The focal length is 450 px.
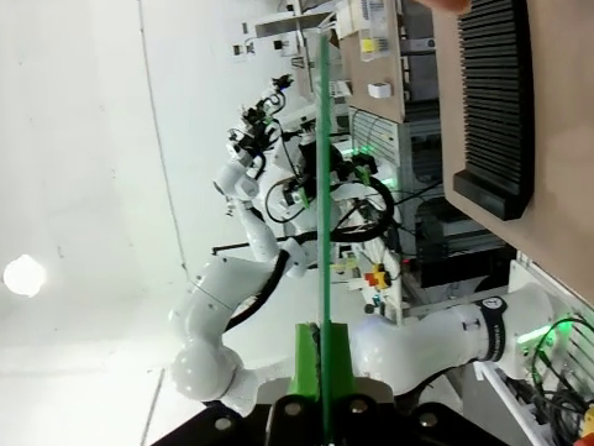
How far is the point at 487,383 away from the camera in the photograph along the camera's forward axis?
0.971m

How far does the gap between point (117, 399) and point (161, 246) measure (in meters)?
2.167

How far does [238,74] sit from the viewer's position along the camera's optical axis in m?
4.668

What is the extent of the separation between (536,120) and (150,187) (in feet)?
15.938

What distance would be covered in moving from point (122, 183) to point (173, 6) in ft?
6.810

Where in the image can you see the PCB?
(325, 189)

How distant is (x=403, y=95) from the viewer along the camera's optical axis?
5.348ft

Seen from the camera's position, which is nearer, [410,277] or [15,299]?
[410,277]

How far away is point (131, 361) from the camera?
12.876ft

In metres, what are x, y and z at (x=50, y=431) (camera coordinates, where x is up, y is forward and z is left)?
(-1.712, 2.999, 2.047)

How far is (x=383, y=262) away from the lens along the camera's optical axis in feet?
7.188

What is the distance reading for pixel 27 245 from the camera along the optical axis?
4.868 m

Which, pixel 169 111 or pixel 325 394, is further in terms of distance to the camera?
pixel 169 111

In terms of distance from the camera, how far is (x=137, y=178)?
4.880 metres

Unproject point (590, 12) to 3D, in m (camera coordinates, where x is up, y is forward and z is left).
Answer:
(0.223, 0.361, -0.309)

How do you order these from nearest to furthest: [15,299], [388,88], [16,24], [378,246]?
1. [388,88]
2. [378,246]
3. [16,24]
4. [15,299]

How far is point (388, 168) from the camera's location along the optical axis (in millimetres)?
1950

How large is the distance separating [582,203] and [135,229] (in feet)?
16.824
